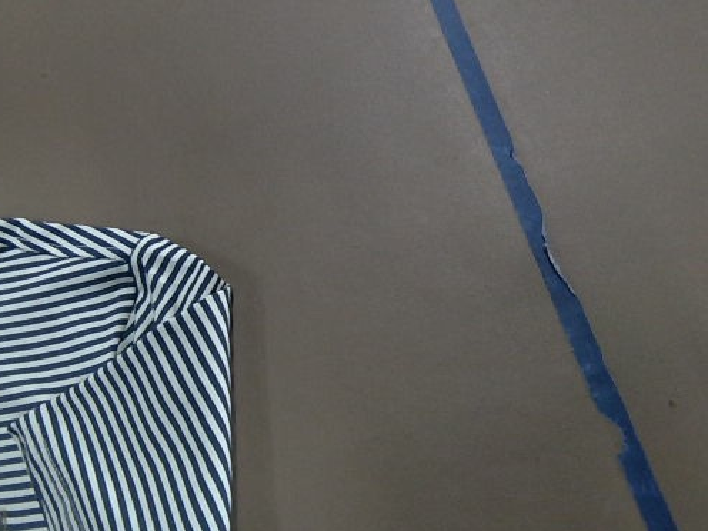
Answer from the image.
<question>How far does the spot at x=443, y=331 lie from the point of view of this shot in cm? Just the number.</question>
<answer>28.6</answer>
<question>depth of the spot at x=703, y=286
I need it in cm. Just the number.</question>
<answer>26.8</answer>
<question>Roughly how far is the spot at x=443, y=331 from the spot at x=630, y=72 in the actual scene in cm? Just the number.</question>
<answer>14.0</answer>
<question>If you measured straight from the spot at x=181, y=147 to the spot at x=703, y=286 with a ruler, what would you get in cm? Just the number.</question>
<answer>24.7</answer>
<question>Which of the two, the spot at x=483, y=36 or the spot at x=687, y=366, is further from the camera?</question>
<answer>spot at x=483, y=36</answer>
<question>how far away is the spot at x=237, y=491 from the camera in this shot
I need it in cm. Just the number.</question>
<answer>29.2</answer>
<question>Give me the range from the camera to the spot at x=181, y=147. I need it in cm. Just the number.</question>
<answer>33.8</answer>
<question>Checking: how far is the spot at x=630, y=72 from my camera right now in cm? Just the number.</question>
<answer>29.5</answer>
